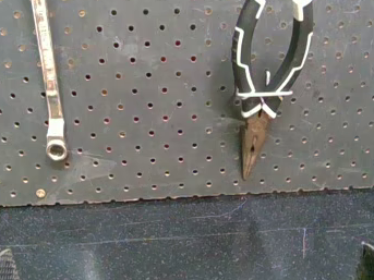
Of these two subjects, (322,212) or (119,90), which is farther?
(322,212)

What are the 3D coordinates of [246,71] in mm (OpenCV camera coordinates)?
(45, -52, 268)

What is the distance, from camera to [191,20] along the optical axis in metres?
0.294

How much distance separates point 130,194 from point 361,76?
9.33 inches

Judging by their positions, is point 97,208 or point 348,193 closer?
point 97,208

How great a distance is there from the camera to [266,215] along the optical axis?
12.73 inches

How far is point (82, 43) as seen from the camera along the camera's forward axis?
0.290 metres

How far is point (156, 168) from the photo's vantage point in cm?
32.7

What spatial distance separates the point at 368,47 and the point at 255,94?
121 mm

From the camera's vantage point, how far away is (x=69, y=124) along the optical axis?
1.012ft

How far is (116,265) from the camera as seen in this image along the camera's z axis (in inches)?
10.72

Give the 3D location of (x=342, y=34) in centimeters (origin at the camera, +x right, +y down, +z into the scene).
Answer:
(13.6, -9.2, 30.9)

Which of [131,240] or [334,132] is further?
[334,132]

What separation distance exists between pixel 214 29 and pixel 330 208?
0.639ft

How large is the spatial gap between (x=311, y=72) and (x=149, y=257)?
21.1 cm

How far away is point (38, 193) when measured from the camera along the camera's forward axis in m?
0.322

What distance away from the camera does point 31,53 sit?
0.946 feet
